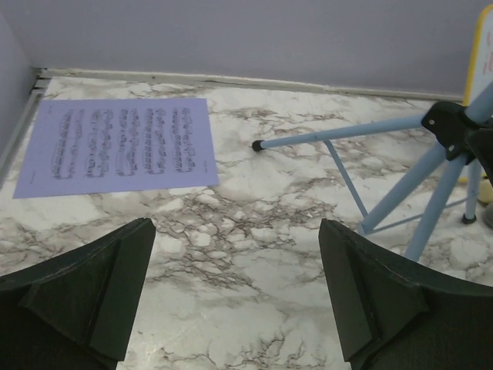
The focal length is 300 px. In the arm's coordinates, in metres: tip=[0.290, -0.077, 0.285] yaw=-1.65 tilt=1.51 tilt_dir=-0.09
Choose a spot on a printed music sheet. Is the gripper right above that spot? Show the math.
Printed music sheet: pixel (120, 143)
Spot straight below the gripper: (212, 334)
Offset right in the image ≈ -0.176 m
Offset up in the image ≈ 0.289 m
Image right, in the arm's axes = (cos(yaw), sin(yaw)) = (cos(-1.65), sin(-1.65)) = (-0.079, -0.997)
Image up, in the arm's axes = (-sin(yaw), cos(yaw)) = (0.997, -0.079)
Move = offset right · image right + offset up · image up = -0.176 · (-0.079, -0.997) + 0.289 · (0.997, -0.079) = (0.302, 0.153) m
New position = tip + move = (0.290, -0.077) + (0.302, 0.153) = (0.592, 0.076) m
Distance to move = √(0.302² + 0.153²) = 0.339 m
Lined up (within 0.02 m)? 0.339 ≥ 0.02, so no
